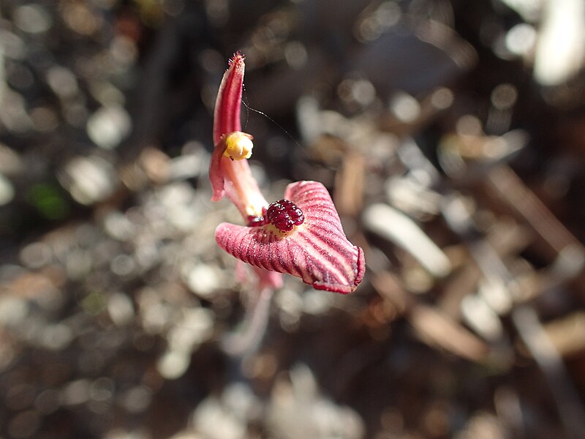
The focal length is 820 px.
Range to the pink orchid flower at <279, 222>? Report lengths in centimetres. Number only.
6.2
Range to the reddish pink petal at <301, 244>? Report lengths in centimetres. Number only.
6.0
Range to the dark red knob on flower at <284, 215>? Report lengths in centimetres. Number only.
6.2
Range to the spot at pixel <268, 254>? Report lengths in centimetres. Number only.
5.9
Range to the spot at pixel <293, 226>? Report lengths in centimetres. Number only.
6.2
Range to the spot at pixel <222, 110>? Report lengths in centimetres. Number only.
6.7
